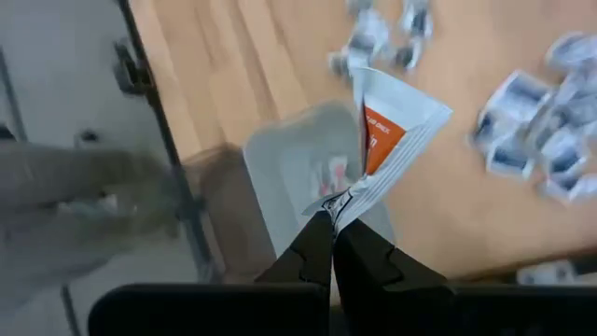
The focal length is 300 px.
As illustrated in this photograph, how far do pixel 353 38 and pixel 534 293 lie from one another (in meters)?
0.402

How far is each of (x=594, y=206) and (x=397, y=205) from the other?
19.8 centimetres

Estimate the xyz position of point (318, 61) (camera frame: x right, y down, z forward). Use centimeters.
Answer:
(2.6, -14.7, 40.6)

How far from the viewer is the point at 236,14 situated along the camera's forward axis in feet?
1.461

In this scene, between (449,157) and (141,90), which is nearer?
(449,157)

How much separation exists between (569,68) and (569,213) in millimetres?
155

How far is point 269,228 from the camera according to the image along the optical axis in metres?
0.438

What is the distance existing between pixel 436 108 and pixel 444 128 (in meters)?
0.290

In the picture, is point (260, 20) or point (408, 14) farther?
point (260, 20)

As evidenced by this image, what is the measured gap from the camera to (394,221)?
1.253ft

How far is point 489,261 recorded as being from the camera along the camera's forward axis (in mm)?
350

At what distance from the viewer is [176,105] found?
48.4 centimetres

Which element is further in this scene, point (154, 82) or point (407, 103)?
point (154, 82)

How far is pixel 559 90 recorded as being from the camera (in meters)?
0.319

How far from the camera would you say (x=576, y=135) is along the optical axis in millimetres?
312

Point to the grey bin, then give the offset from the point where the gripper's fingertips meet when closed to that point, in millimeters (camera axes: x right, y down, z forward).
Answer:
(298,163), offset (-11, -27, 310)

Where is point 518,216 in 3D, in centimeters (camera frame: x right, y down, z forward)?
(24.8, 5.3, 33.9)

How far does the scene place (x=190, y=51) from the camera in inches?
18.65
